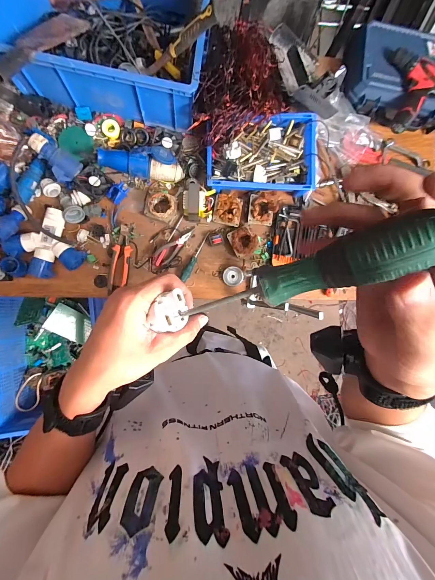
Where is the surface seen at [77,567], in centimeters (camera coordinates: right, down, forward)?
(-9.7, 19.3, 18.2)

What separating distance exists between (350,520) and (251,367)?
0.868 ft

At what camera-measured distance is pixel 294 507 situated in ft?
0.66

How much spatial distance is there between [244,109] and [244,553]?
2.833 ft

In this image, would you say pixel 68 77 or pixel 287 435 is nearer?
pixel 287 435

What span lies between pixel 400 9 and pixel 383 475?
2115 mm

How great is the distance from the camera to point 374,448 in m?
0.28

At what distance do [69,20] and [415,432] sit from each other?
1.15 meters

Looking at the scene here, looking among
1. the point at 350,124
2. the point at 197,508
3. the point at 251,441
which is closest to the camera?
the point at 197,508

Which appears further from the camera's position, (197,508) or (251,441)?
(251,441)

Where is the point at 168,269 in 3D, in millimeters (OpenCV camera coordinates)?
(-148, -63, 786)

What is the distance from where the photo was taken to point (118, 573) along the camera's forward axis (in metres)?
0.17

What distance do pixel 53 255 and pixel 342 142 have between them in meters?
0.97

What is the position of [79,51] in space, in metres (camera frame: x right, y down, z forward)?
(-0.373, -0.646, 0.710)

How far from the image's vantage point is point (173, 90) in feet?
2.11

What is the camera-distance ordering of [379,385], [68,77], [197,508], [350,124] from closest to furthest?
[197,508]
[379,385]
[68,77]
[350,124]

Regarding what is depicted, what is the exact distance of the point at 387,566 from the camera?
0.18 metres

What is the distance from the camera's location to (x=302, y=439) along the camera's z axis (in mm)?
272

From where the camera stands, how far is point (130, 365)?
222 millimetres

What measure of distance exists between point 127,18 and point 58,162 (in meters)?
0.45

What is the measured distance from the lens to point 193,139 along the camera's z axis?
80.7 cm

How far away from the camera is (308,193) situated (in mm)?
806
